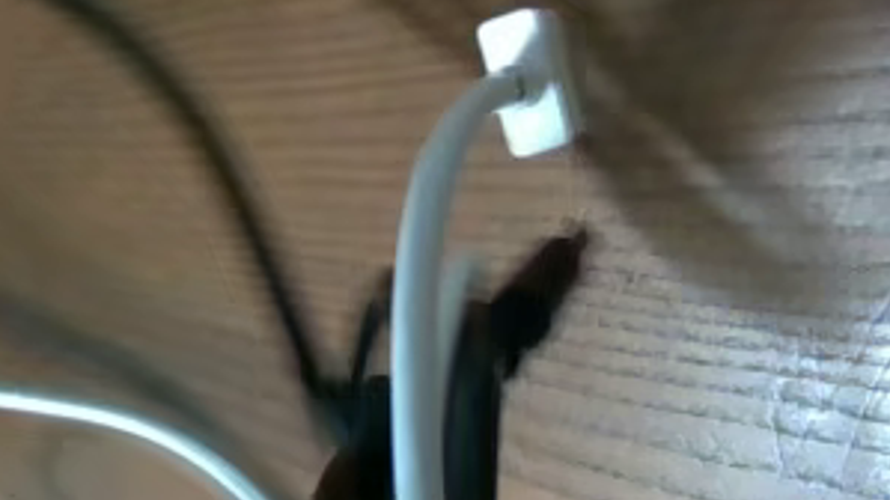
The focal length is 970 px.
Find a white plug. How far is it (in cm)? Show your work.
Location: (519, 37)
Edges: (514, 13), (552, 151)
Size in pixels = √((552 − 514)² + (151 − 13)²) = 143 px
Physical size ≈ 2.2 cm
Depth = focal length × physical size ÷ size in pixels = 970 × 2.2 ÷ 143 = 14.9 cm
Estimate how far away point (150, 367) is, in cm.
29.1
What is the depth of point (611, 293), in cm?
16.9
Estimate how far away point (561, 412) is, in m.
0.189
